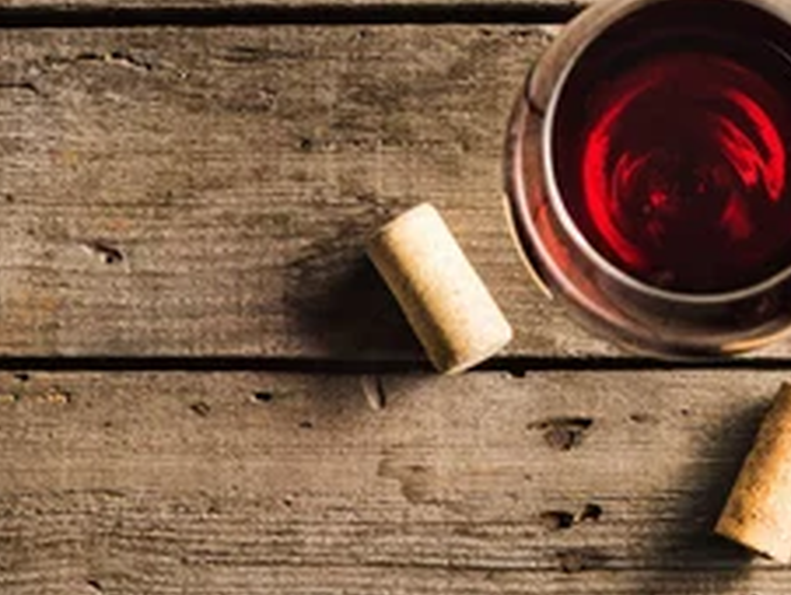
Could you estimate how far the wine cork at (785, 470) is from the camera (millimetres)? 789 millimetres
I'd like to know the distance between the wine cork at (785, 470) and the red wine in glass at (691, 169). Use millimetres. 115 millimetres
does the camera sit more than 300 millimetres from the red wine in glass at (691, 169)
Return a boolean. True
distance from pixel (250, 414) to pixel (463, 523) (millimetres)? 64 millimetres
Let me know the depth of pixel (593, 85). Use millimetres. 677 millimetres
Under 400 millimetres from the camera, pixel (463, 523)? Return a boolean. False
